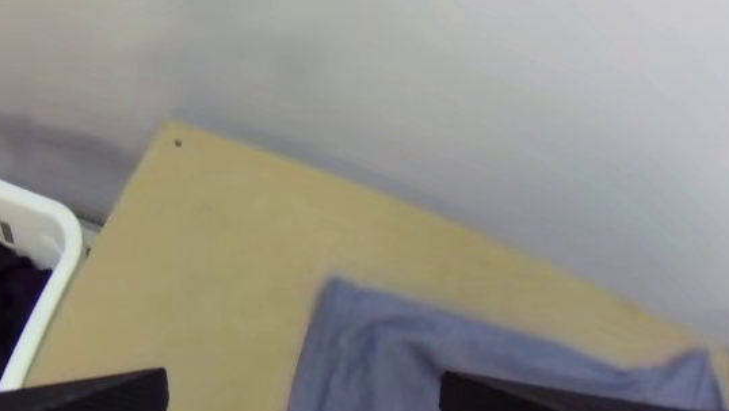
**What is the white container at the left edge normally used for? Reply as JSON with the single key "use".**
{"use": "holding things such as laundry"}

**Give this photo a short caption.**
Cloth on a tabletop by a wall

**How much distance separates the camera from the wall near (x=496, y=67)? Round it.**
44 centimeters.

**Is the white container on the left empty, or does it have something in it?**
Something dark in it

